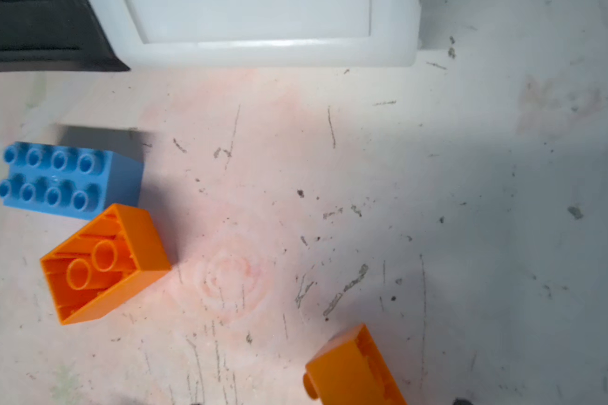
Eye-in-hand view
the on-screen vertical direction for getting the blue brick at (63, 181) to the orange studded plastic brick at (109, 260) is down
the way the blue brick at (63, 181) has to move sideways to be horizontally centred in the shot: right.
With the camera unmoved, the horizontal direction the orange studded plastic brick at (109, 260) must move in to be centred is right.
